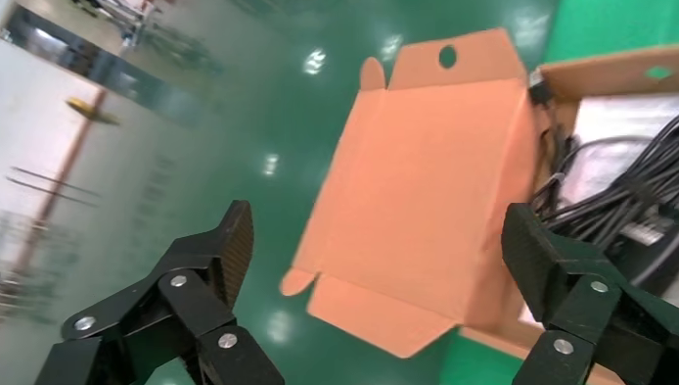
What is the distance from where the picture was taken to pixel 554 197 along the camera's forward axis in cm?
33.2

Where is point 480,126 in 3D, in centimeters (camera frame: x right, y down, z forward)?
(11.8, -5.5, 35.2)

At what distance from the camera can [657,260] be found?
255mm

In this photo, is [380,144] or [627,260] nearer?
[627,260]

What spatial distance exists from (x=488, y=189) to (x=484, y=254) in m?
0.05

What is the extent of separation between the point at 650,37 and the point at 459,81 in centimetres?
15.2

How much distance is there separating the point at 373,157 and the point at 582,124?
0.19 meters

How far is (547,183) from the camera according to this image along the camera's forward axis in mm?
333

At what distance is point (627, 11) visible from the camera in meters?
0.35

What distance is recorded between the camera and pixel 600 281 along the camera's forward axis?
10.4cm

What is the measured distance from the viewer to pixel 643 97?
1.047 feet

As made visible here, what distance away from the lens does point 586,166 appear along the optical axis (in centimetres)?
33.1

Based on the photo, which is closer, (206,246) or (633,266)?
(206,246)

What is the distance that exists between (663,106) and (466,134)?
145mm

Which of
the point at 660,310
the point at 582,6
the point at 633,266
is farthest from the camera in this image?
the point at 582,6

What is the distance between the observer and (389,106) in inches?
17.39

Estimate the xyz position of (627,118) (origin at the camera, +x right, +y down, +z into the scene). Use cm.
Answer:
(22.5, -5.8, 32.2)

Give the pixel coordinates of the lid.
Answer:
[427, 176]
